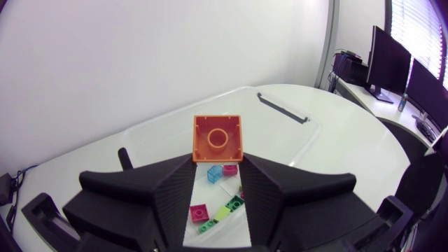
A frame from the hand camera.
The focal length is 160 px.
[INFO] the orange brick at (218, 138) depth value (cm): 11.0
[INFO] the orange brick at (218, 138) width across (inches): 1.3
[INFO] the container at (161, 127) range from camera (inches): 9.4
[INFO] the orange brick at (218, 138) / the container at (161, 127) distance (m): 0.157
